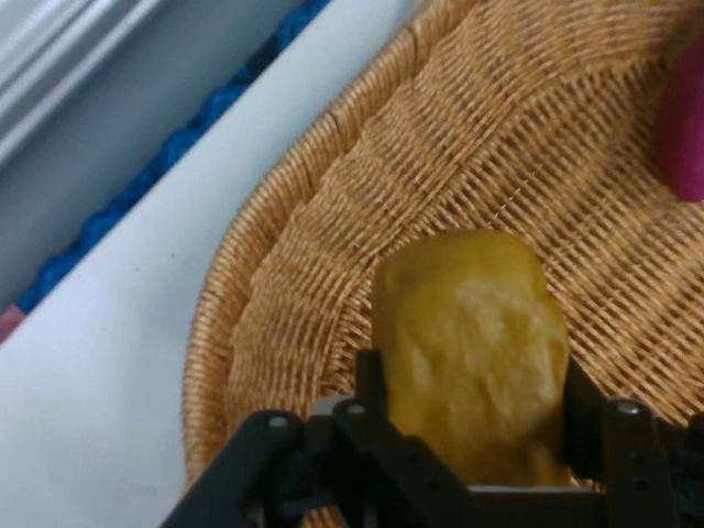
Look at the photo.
Which has the lower depth value, the spot at pixel (496, 86) or the yellow potato located at (473, 352)?
a) the spot at pixel (496, 86)
b) the yellow potato located at (473, 352)

b) the yellow potato located at (473, 352)

What's the depth of the spot at pixel (420, 222) in this frame?
a) 138.7 cm
b) 30.8 cm
c) 65.3 cm
d) 14.5 cm

b) 30.8 cm

Of the two, the spot at pixel (341, 493) and the spot at pixel (598, 276), which one is farther back?
a) the spot at pixel (341, 493)
b) the spot at pixel (598, 276)

b) the spot at pixel (598, 276)

What's the depth to the spot at pixel (26, 351)?
a) 32.2 cm
b) 16.6 cm

a) 32.2 cm

How far from the camera would you say the spot at pixel (257, 86) is?
a) 34.6 cm
b) 24.7 cm
c) 48.4 cm
d) 17.6 cm

a) 34.6 cm

Find the depth of the spot at pixel (79, 267).
a) 72.5 cm
b) 33.2 cm

b) 33.2 cm

